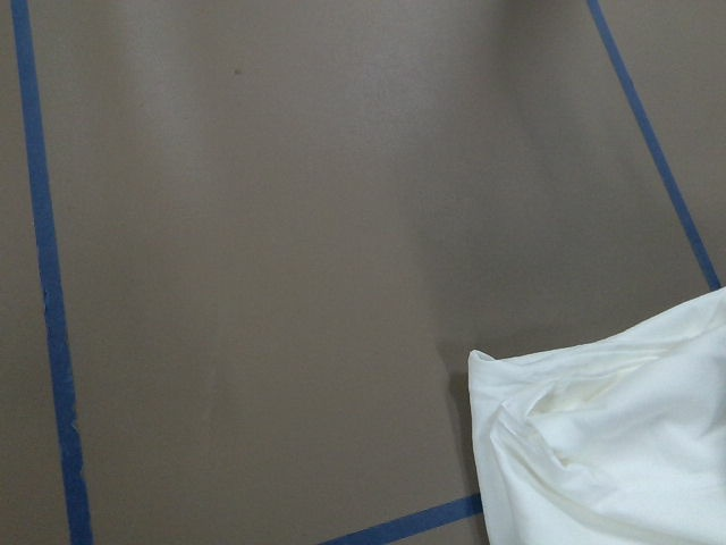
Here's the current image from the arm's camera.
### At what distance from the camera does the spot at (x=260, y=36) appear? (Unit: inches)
13.7 in.

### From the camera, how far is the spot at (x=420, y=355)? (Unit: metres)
0.304 m.

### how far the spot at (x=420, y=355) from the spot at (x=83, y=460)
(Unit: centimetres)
18.3 cm.

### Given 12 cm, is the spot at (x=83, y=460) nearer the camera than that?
No.

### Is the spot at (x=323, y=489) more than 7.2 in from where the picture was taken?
Yes.

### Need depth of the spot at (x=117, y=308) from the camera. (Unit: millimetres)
285 mm.

